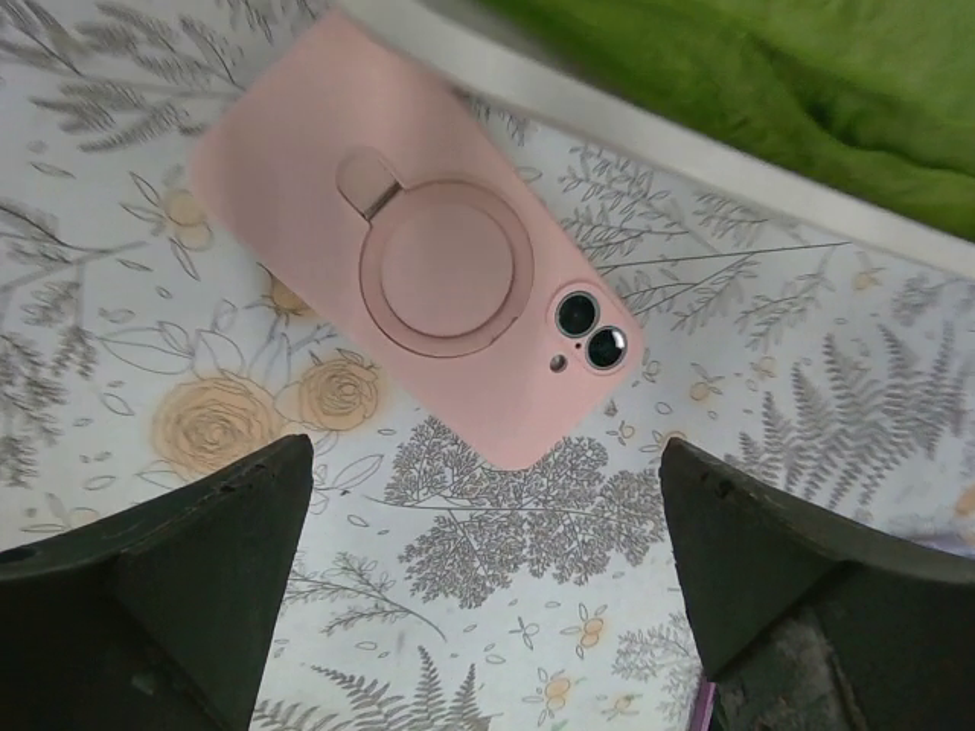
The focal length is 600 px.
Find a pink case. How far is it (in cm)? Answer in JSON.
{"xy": [448, 282], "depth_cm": 19.1}
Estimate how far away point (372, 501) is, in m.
0.221
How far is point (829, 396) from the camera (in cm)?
27.3
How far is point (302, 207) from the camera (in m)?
0.179
